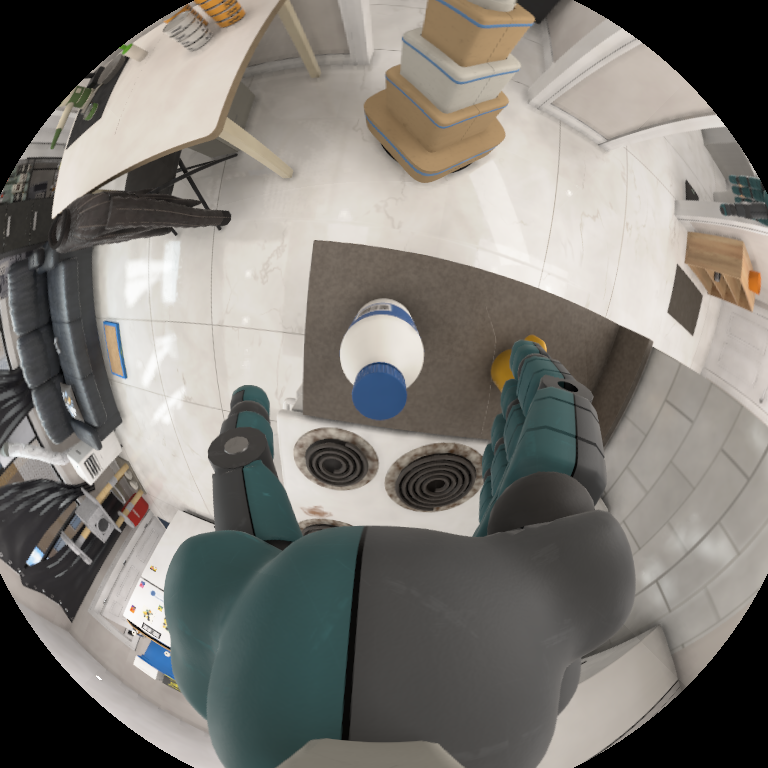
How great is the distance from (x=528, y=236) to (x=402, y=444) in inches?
50.37

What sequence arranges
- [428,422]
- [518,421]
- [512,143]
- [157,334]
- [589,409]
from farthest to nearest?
[157,334]
[512,143]
[428,422]
[518,421]
[589,409]

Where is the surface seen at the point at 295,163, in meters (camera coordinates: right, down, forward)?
(-0.444, -1.107, 0.908)

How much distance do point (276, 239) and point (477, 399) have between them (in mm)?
1232

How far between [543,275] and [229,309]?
177.2cm

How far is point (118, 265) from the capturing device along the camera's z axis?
104.1 cm

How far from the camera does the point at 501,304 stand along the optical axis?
1.215ft

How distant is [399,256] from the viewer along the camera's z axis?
13.53 inches

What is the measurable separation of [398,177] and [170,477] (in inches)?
129.46

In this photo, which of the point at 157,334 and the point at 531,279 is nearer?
the point at 531,279

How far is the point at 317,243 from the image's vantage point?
13.17 inches

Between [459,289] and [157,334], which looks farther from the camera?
[157,334]

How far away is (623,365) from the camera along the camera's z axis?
0.356 m

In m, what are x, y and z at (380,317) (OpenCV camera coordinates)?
(-0.003, -0.066, 0.249)

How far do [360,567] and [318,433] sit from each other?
47.8 cm

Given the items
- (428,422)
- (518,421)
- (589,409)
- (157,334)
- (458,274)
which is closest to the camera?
(589,409)

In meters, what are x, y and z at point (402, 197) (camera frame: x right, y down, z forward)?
(0.088, -0.890, 1.008)

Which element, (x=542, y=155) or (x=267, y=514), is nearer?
(x=267, y=514)

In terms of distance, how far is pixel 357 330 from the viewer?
0.247m

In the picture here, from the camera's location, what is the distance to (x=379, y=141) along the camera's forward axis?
0.847 metres

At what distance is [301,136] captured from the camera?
0.832 metres

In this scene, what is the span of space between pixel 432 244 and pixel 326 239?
1.697 feet

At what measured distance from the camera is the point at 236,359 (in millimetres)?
1394
